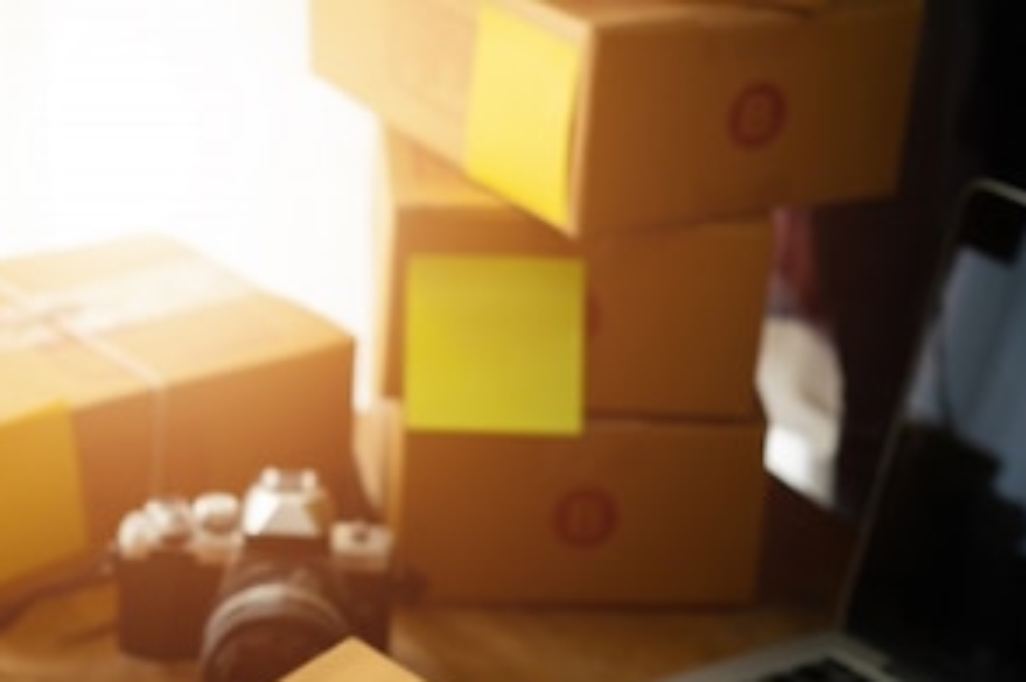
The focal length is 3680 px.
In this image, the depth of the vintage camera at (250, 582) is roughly 158.9 centimeters.
